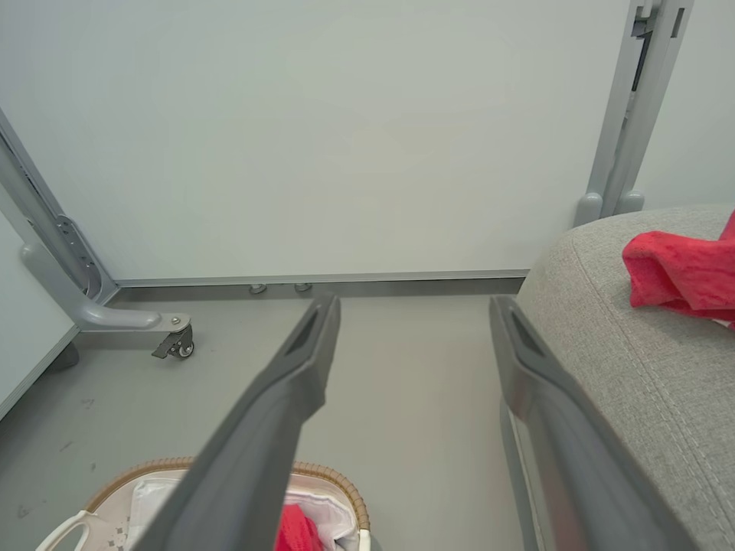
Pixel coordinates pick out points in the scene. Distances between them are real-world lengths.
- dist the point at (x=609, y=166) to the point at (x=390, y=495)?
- 591 millimeters.
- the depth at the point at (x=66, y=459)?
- 600 millimeters.
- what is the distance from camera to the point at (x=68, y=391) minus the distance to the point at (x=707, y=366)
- 508 millimeters.
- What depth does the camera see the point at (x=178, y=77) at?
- 560 millimeters.
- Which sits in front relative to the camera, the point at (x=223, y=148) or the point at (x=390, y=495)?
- The point at (x=390, y=495).
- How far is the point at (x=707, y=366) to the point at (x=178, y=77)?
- 689 millimeters.
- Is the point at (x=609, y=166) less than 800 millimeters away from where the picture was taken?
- Yes.
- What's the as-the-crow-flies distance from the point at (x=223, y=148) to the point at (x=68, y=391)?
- 528 millimeters.
